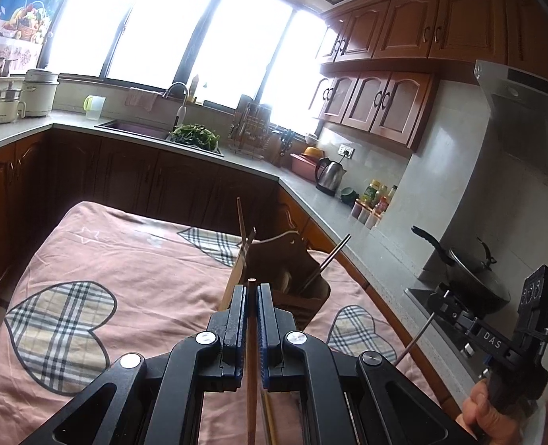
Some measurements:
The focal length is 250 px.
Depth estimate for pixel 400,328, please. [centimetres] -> From the lens, pixel 400,328 is about 57 centimetres away.
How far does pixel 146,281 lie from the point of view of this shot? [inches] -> Pixel 146,281 appears at a camera distance of 15 inches.
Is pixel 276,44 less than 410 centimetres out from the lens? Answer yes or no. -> Yes
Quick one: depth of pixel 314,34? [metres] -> Pixel 314,34 is at a depth of 1.76 metres.
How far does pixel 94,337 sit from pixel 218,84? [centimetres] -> Taking depth into account, pixel 218,84 and pixel 94,337 are 201 centimetres apart.
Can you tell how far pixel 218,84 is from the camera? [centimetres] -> The distance from the camera to pixel 218,84 is 176 centimetres.
